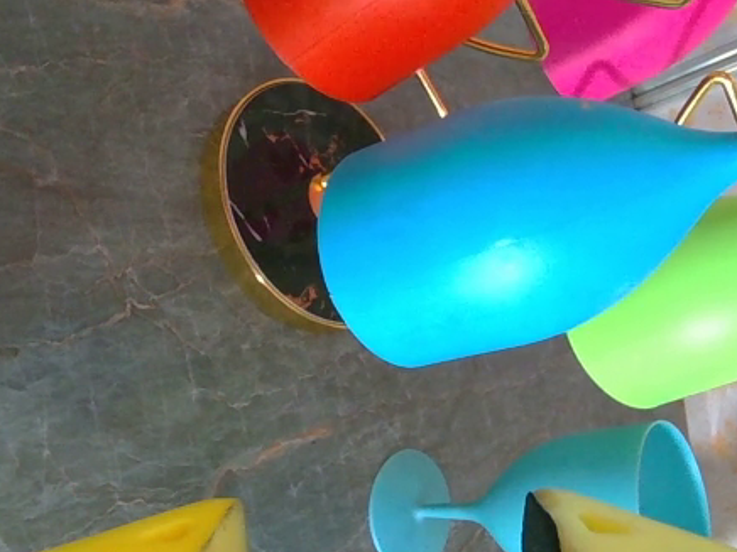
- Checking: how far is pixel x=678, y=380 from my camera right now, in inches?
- The range from the camera to pixel x=678, y=380 is 10.6in.
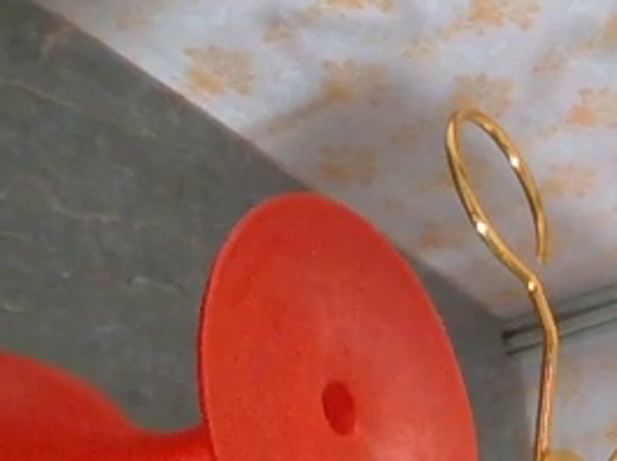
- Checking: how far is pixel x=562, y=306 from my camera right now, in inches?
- The range from the camera to pixel x=562, y=306 is 37.1in.
